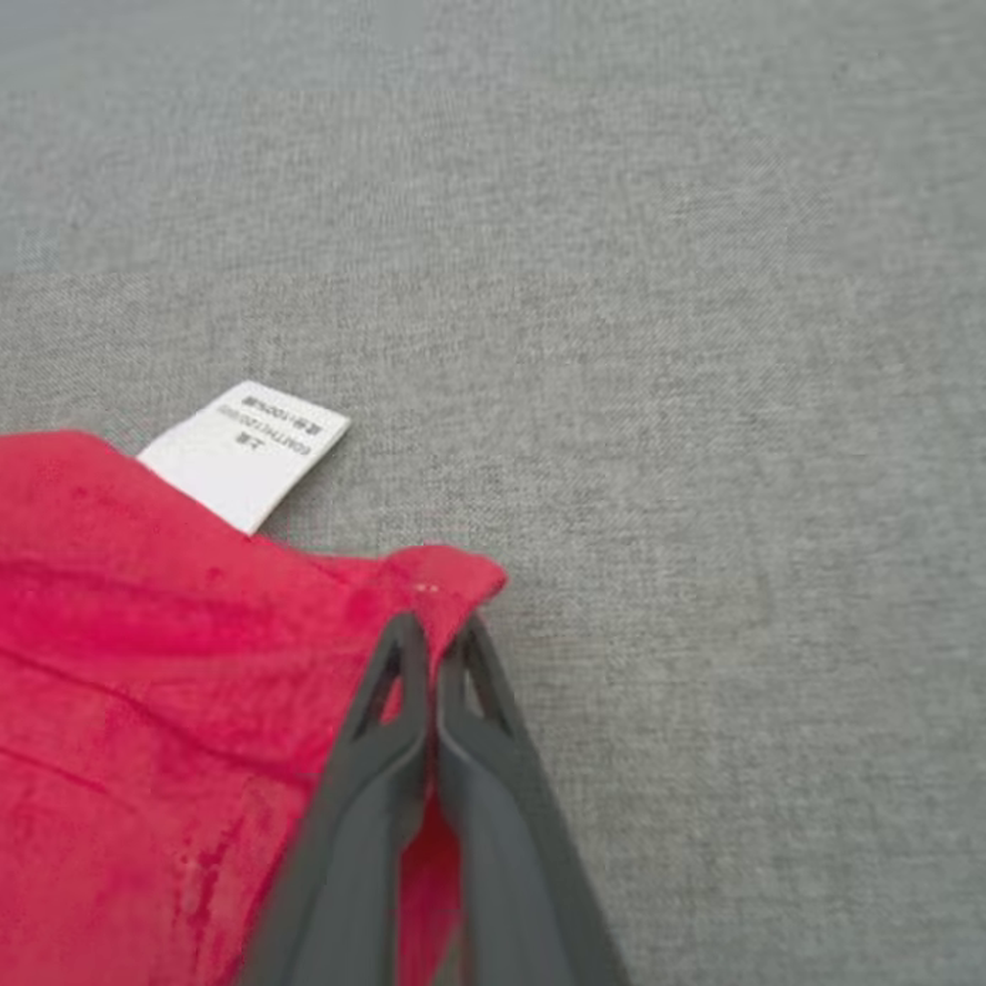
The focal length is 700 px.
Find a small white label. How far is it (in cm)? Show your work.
Location: (246, 448)
Edge pixels: (192, 497), (286, 394)
Size in pixels = √((286 - 192)² + (497 - 394)²) = 139 px
Real size ≈ 2.6 cm
Depth = focal length × real size / size in pixels = 700 × 2.6 / 139 = 13.1 cm
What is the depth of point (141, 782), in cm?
11.1
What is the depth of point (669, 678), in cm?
10.7
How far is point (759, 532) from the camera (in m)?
0.112
